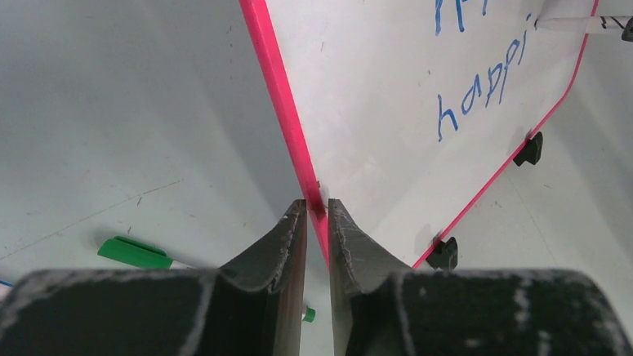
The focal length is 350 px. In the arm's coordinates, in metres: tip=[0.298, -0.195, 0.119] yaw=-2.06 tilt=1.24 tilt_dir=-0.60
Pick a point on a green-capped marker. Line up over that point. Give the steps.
Green-capped marker: at (135, 253)
Where the gripper would land: (266, 245)
Offset right in the picture ≈ -0.090 m
Offset up in the picture ≈ -0.009 m
Picture right, in the arm's axes = (cos(yaw), sin(yaw)) = (cos(-2.06), sin(-2.06)) = (-0.470, -0.883)
Picture up, in the arm's axes = (-sin(yaw), cos(yaw)) = (0.883, -0.470)
Move = offset right × picture right + offset up × picture up = -0.090 × (-0.470, -0.883) + (-0.009) × (0.883, -0.470) = (0.034, 0.084) m
Target = tip + move = (0.298, -0.195) + (0.034, 0.084) = (0.332, -0.111) m
Distance to move = √(0.034² + 0.084²) = 0.091 m
Lined up to begin with (within 0.02 m)? 0.091 ≥ 0.02, so no
